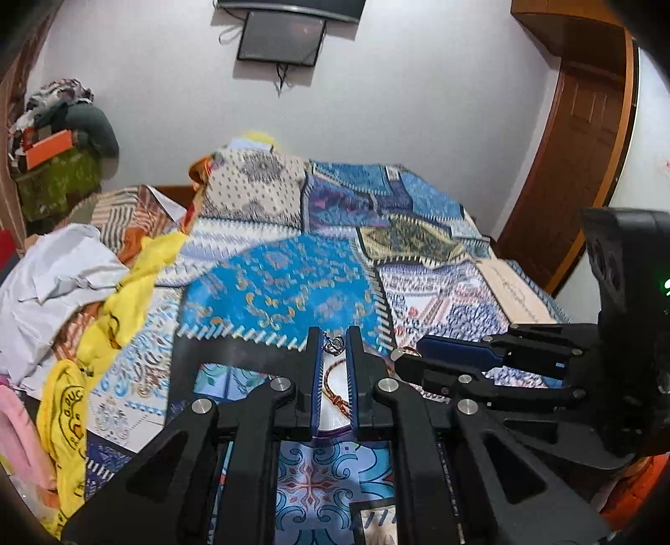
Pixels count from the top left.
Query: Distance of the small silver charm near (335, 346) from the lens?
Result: I'd say 21.9 centimetres.
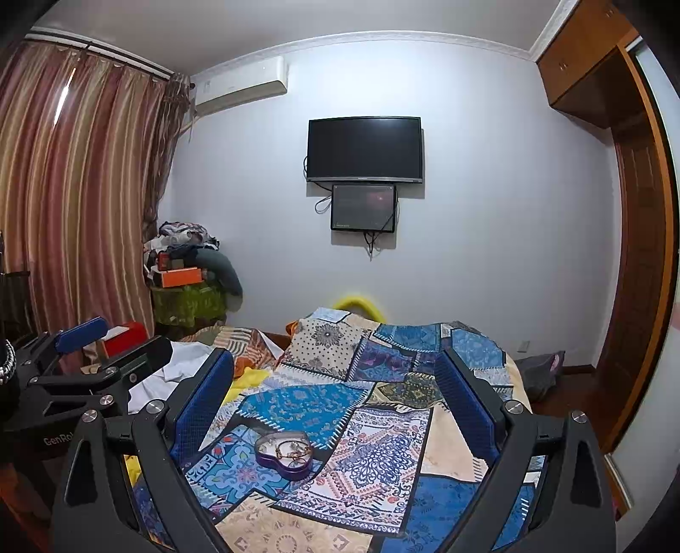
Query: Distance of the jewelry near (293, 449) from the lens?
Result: I'd say 38.6 centimetres.
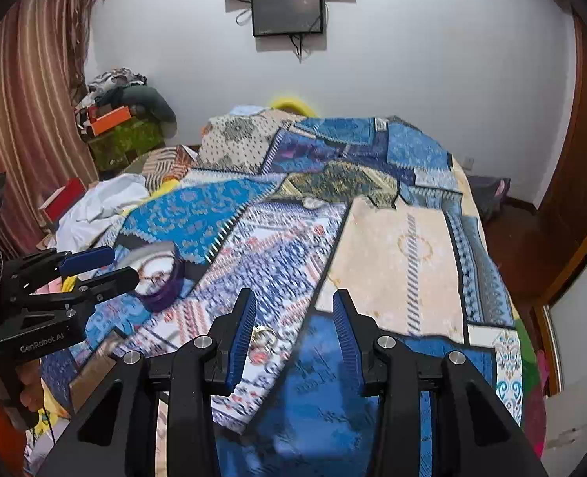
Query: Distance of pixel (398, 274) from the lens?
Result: I'd say 26.8 centimetres.
